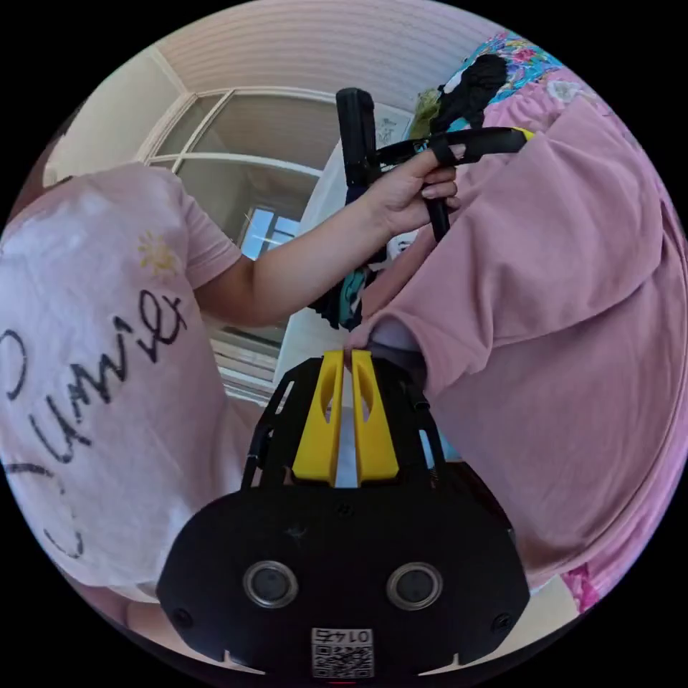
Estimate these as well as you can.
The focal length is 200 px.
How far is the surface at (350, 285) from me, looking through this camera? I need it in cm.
80.9
